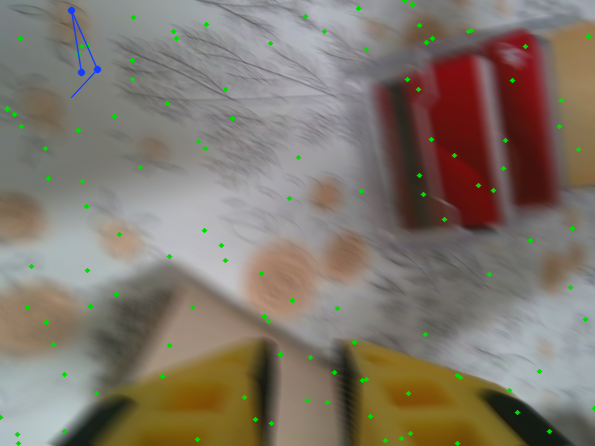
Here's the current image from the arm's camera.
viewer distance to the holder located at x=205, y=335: 16.4 centimeters
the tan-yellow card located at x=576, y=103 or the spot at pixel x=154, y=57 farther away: The tan-yellow card located at x=576, y=103
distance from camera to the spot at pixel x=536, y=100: 17.9 centimeters
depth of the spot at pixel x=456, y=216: 19.5 centimeters
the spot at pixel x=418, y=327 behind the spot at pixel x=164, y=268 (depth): 7.7 centimeters
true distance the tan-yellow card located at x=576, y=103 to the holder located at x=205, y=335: 22.1 centimeters
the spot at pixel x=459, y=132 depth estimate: 18.2 centimeters
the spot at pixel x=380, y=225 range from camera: 21.8 centimeters
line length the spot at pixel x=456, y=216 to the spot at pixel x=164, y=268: 15.1 centimeters
